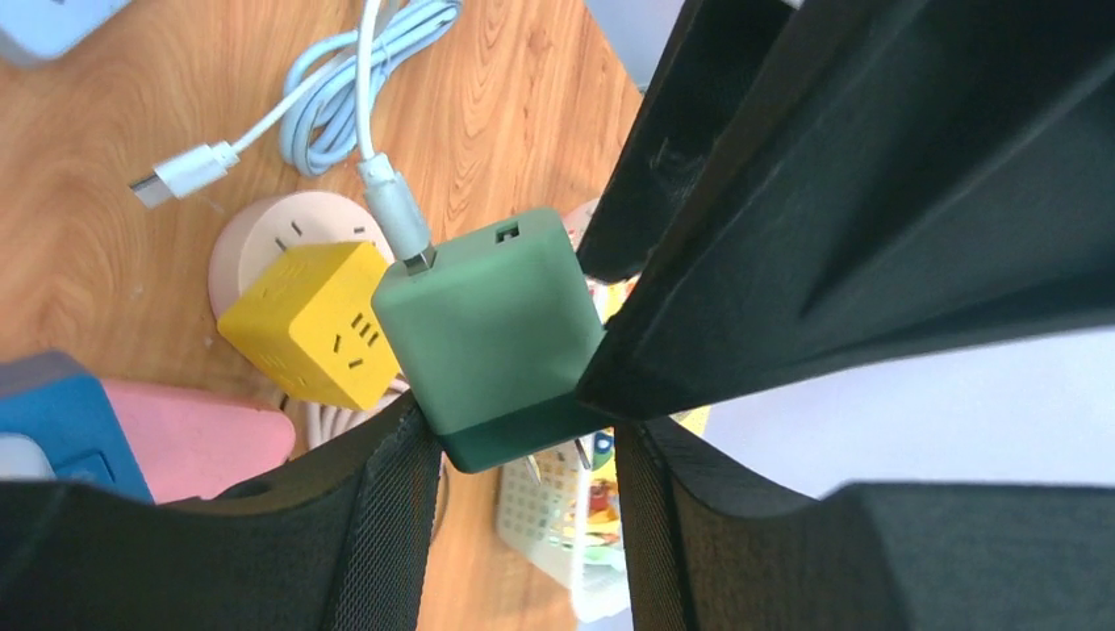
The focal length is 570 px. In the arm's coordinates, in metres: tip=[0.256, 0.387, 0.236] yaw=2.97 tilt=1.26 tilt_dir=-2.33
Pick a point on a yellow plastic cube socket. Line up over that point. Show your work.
Yellow plastic cube socket: at (300, 325)
Where the gripper would land: (134, 364)
Error right in the picture ≈ 0.021 m
Error up in the picture ≈ 0.018 m
Picture right, in the arm's axes = (cos(yaw), sin(yaw)) = (cos(2.97), sin(2.97)) = (-0.985, 0.171)
Picture up, in the arm's axes = (-sin(yaw), cos(yaw)) = (-0.171, -0.985)
Move = error right · picture right + error up · picture up = 0.021 · (-0.985, 0.171) + 0.018 · (-0.171, -0.985) = (-0.024, -0.014) m
New position = tip + move = (0.256, 0.387) + (-0.024, -0.014) = (0.232, 0.373) m
Length of the move = √((-0.024)² + (-0.014)²) = 0.028 m
Already lined up (within 0.02 m)? 0.028 ≥ 0.02, so no
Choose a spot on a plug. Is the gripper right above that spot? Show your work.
Plug: at (489, 322)
Where the gripper would land: (134, 364)
Error right in the picture ≈ -0.040 m (as if seen from straight overhead; perspective puts the point's pixel right of the landing spot)
Error up in the picture ≈ 0.015 m
Picture right, in the arm's axes = (cos(yaw), sin(yaw)) = (cos(2.97), sin(2.97)) = (-0.985, 0.171)
Picture up, in the arm's axes = (-sin(yaw), cos(yaw)) = (-0.171, -0.985)
Move = error right · picture right + error up · picture up = -0.040 · (-0.985, 0.171) + 0.015 · (-0.171, -0.985) = (0.037, -0.022) m
New position = tip + move = (0.256, 0.387) + (0.037, -0.022) = (0.293, 0.365) m
Length of the move = √(0.037² + (-0.022)²) = 0.043 m
Lined up (within 0.02 m)? 0.043 ≥ 0.02, so no
